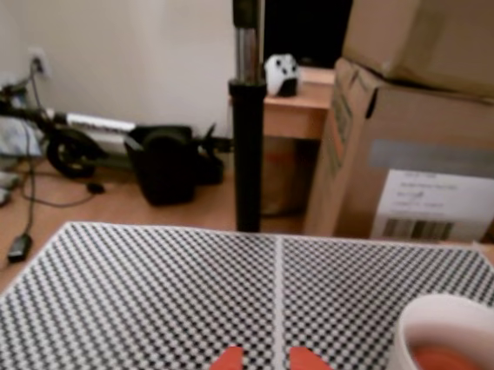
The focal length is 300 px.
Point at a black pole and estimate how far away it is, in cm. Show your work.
Pixel: (248, 89)
Edge pixels: (233, 115), (263, 115)
Span in the image = 263 − 233 = 30 px
True span ≈ 3.0 cm
Depth = focal length × true span / span in the image = 300 × 3.0 / 30 = 30.0 cm
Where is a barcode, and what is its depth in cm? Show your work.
Pixel: (398, 227)
Edge pixels: (385, 227), (451, 230)
Span in the image = √((451 − 385)² + (230 − 227)²) = 66 px
True span ≈ 12.2 cm
Depth = focal length × true span / span in the image = 300 × 12.2 / 66 = 55.5 cm
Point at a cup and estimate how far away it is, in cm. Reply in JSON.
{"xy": [450, 321], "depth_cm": 21.7}
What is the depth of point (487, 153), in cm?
46.8
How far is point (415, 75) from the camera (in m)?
0.396
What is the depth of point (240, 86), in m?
0.289
